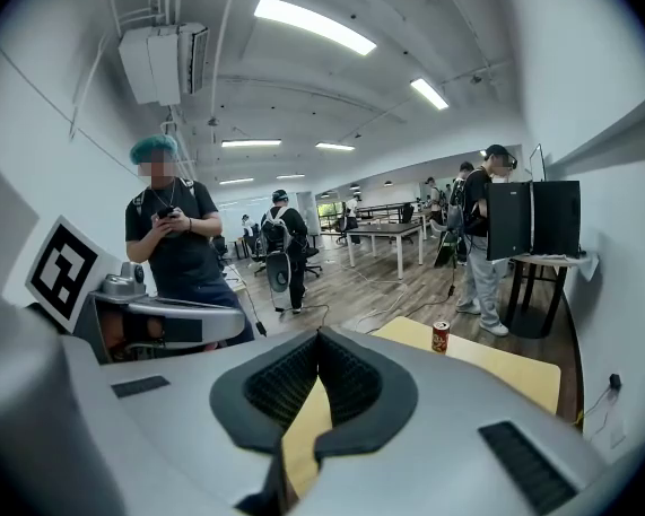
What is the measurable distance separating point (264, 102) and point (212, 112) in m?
1.351

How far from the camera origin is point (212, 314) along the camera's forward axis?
5.03 inches

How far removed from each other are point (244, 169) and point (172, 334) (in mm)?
6724

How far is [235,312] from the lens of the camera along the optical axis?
147 mm

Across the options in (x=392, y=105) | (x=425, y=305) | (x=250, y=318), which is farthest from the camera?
(x=392, y=105)

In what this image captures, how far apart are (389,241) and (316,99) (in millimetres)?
4171

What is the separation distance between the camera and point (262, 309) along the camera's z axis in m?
2.363

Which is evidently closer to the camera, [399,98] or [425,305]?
[425,305]

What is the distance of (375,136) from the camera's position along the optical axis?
14.621ft

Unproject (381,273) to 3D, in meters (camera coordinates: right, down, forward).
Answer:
(1.007, 0.280, 2.863)

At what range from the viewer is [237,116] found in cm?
277.4

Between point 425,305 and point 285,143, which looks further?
point 285,143

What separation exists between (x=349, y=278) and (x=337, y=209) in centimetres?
353.2

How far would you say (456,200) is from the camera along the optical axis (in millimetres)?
1229

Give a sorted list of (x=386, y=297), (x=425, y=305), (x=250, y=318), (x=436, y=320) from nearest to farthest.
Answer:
(x=250, y=318) < (x=436, y=320) < (x=425, y=305) < (x=386, y=297)

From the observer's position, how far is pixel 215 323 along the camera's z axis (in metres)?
0.128

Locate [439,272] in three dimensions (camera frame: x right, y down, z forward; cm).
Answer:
(183.5, 25.7, 239.0)

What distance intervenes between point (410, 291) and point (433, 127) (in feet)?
13.522

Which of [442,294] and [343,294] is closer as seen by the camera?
[442,294]

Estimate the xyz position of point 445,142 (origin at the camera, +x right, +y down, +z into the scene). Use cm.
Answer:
(299.5, -270.1, 305.9)

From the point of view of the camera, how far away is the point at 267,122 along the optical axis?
10.832 ft

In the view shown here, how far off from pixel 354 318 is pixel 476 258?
1.353m

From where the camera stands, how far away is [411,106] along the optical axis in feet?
9.158
